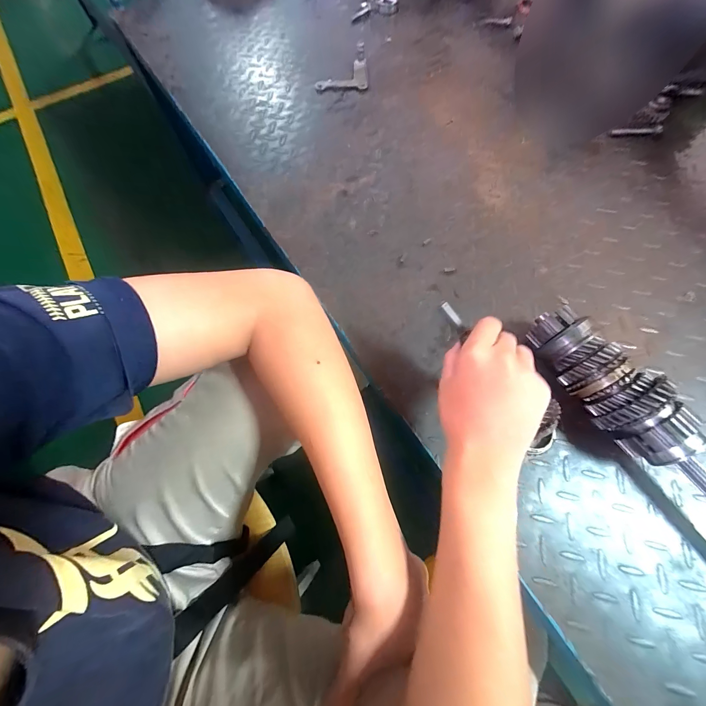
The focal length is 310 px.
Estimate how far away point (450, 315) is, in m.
0.29
